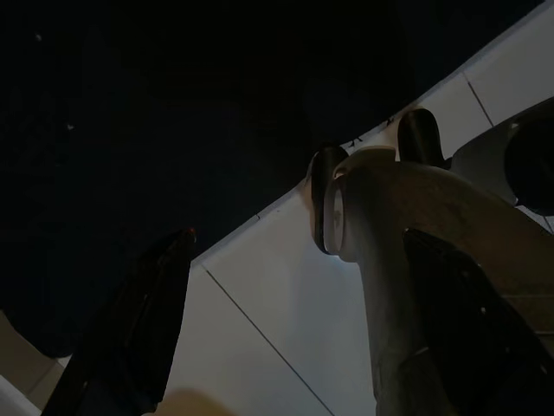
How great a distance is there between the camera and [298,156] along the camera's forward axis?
0.565 m

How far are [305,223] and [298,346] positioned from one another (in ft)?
0.810

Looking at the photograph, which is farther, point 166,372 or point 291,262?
point 291,262

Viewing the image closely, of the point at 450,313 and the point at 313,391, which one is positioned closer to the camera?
the point at 450,313

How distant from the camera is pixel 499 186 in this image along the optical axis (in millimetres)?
315

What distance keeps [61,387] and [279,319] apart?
62.4 cm

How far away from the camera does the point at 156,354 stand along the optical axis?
0.264 feet

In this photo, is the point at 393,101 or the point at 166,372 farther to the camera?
the point at 393,101

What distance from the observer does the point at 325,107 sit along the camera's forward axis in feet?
1.809

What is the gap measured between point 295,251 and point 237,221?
0.127 meters

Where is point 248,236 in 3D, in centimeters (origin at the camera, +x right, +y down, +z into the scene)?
(-5.0, 4.9, 61.8)

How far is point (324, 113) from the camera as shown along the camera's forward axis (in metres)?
0.554

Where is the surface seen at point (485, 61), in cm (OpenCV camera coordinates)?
(35.1, -24.9, 57.7)

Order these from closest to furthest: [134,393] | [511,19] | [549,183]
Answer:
[134,393]
[549,183]
[511,19]

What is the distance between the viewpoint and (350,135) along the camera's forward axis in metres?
0.572

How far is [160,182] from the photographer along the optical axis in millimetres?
538

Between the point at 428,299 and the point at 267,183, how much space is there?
0.483 meters

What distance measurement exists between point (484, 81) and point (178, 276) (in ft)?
2.185

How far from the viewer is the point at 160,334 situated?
8.2cm

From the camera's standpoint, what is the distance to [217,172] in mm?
549

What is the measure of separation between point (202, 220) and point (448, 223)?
0.470m

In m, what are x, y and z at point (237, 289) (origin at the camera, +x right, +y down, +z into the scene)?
(-0.073, 0.149, 0.639)

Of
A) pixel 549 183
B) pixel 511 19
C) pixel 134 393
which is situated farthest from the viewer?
pixel 511 19
